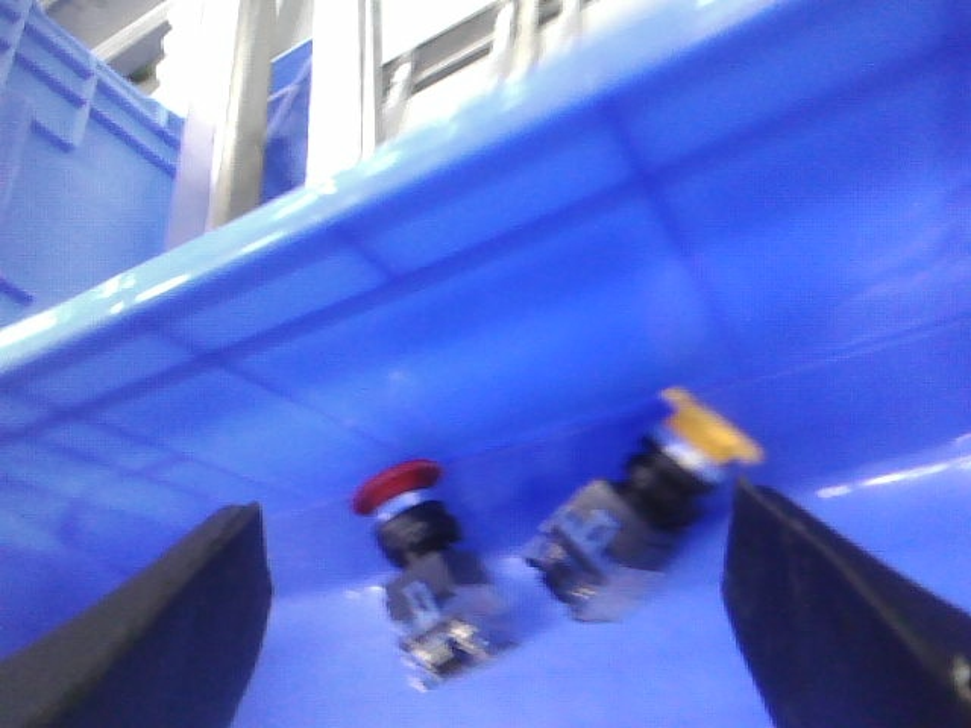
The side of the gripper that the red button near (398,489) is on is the left.
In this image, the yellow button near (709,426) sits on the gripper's right.
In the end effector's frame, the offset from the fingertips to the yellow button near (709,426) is 2.8 inches to the right, 1.6 inches down and 4.8 inches forward.
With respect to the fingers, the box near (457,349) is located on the left.
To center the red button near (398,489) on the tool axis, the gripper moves 1.4 inches to the left and 3.3 inches down.
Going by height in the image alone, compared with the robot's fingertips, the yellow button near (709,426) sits higher.
